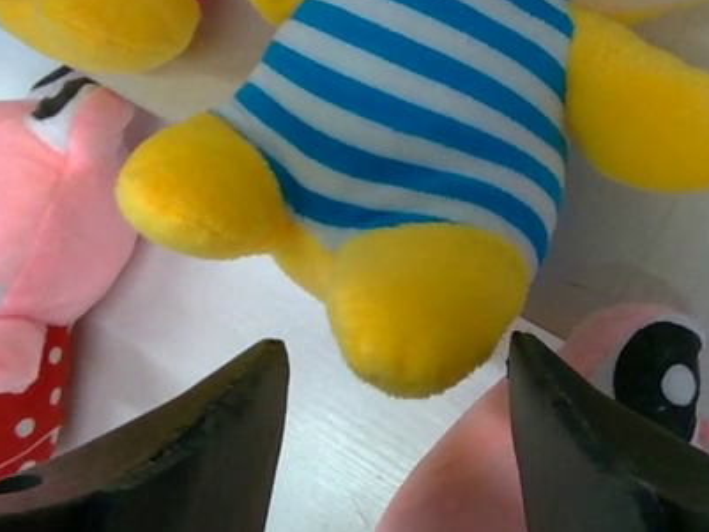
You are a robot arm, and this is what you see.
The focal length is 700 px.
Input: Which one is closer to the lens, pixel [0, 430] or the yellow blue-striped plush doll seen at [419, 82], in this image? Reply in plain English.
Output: Should be the yellow blue-striped plush doll seen at [419, 82].
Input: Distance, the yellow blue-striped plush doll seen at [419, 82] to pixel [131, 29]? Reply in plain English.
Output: Roughly 10.4 cm in a straight line.
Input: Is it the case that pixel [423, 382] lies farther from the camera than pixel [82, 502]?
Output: yes
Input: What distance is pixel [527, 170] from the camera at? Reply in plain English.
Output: About 13.6 cm from the camera.
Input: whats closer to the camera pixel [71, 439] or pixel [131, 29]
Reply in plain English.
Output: Pixel [131, 29] is nearer.
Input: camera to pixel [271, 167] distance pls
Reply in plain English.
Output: It's 14.1 cm away.
